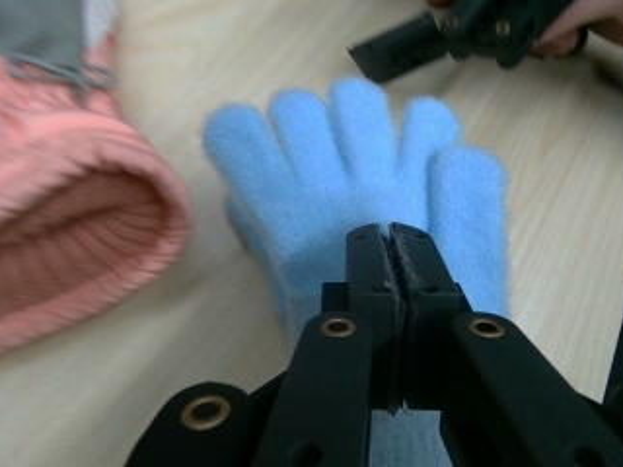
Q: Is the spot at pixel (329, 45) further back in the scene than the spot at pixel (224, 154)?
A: Yes
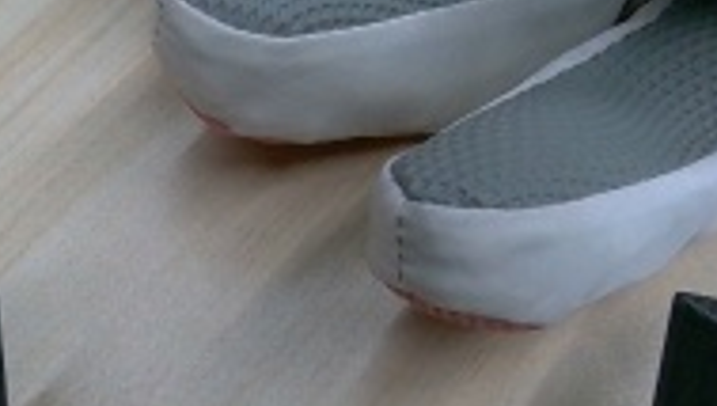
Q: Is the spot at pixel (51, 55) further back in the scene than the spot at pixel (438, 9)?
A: Yes
